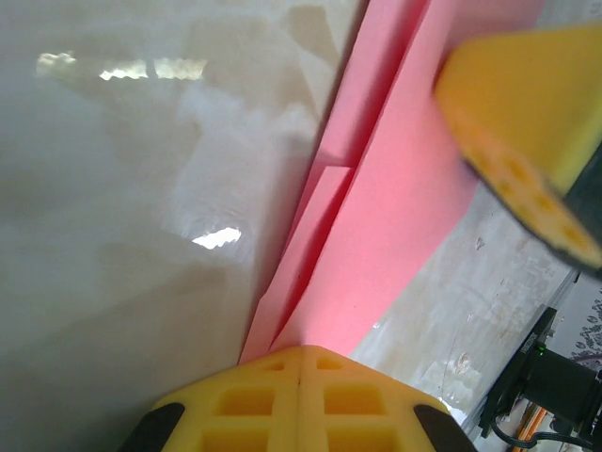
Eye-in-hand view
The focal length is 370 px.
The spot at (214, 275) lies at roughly 6.7 centimetres from the camera.
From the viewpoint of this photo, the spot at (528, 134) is 6.8 centimetres away.
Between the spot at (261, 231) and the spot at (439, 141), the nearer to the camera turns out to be the spot at (261, 231).
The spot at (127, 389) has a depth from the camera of 6.2 centimetres.
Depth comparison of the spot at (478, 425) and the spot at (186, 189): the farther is the spot at (478, 425).
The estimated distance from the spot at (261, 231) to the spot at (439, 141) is 6.4 centimetres.
